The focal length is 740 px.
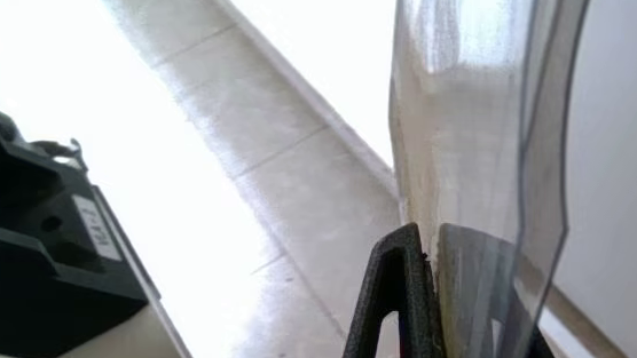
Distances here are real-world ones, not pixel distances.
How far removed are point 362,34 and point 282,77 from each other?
745mm

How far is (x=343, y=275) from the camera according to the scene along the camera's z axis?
1654mm

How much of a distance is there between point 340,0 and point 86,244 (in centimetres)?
123.5

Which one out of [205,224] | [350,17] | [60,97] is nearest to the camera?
[350,17]

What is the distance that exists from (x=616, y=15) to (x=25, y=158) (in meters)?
0.67

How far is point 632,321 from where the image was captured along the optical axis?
1078mm

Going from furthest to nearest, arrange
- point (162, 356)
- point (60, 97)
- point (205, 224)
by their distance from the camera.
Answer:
1. point (60, 97)
2. point (205, 224)
3. point (162, 356)

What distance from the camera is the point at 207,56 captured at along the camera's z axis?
2.31 meters

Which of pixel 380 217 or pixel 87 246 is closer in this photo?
pixel 87 246

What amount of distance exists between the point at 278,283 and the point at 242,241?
0.17 metres

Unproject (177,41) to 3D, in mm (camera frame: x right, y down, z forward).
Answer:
(-428, -415, 2395)

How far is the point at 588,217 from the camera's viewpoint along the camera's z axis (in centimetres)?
104.1

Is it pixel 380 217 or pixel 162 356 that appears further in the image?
pixel 380 217

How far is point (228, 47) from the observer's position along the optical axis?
231.8 cm

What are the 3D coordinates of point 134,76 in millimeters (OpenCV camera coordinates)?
(-547, -303, 2341)

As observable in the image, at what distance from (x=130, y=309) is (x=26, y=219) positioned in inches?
2.49

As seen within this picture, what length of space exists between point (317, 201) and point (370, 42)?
515mm

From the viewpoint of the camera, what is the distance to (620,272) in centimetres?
103.9

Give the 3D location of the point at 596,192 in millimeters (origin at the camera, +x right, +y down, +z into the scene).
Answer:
(379, 18, 992)

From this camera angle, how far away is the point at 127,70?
236.4 centimetres

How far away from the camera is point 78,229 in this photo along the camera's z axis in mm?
296

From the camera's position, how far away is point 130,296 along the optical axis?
271mm
